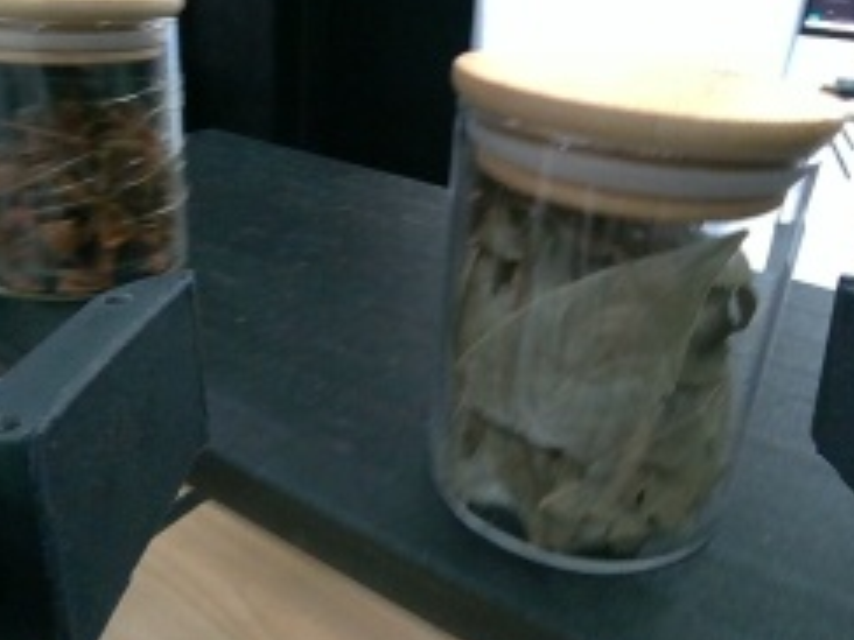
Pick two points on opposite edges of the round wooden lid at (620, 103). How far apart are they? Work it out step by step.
True size ≈ 6.2 cm
Opposite edges: (451, 79), (836, 134)
Size in the image = sqrt((836 - 451)^2 + (134 - 79)^2) = 389 px
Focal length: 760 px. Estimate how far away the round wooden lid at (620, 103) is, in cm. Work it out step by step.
Depth = focal length * true size / size in the image = 760 * 6.2 / 389 = 12.1 cm
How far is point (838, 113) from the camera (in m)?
0.12
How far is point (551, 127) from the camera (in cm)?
11.5
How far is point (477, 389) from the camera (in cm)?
14.1
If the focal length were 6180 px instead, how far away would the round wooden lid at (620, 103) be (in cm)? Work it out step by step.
Depth = focal length * true size / size in the image = 6180 * 6.2 / 389 = 98.5 cm
